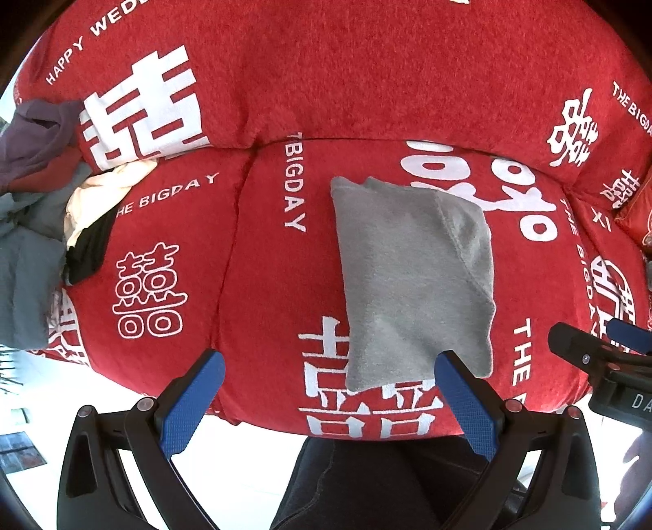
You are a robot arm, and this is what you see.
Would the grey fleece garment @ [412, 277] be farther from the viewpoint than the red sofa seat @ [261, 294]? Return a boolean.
false
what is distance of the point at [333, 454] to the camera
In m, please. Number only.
0.405
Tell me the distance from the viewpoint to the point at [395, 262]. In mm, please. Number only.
333
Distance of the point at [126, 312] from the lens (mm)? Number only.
384
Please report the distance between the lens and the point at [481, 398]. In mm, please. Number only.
72
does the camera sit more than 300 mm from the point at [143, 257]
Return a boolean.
true
